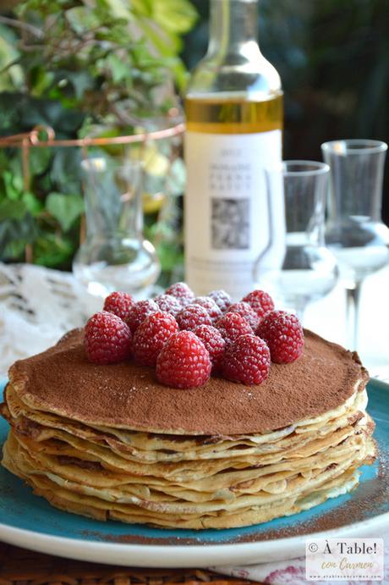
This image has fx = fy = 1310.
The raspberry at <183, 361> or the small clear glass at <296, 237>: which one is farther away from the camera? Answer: It would be the small clear glass.
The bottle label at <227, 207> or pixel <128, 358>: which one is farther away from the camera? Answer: It would be the bottle label at <227, 207>.
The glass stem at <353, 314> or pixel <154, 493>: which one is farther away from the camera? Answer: It would be the glass stem at <353, 314>.
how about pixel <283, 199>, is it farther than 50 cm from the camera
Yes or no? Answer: yes
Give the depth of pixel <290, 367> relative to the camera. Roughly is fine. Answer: 66 cm or so.
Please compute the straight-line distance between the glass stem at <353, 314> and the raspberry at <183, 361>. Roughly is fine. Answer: roughly 25 cm
